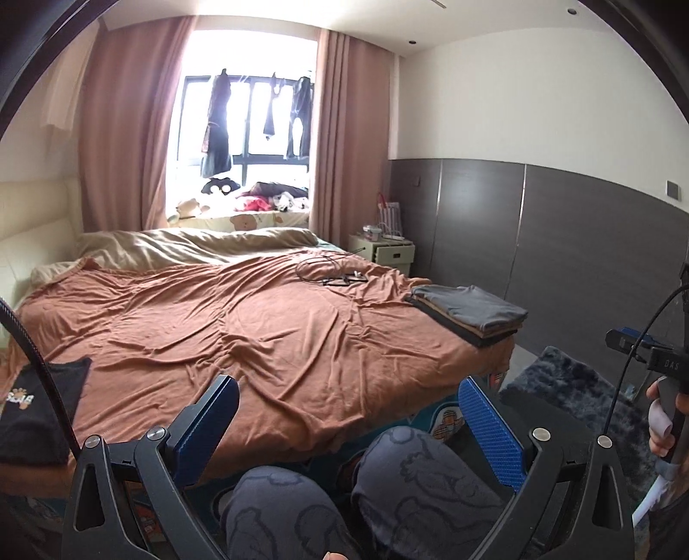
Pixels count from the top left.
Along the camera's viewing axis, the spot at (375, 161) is 2.1m out.
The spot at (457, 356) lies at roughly 0.6m from the camera.
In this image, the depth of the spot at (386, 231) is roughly 2.1m.
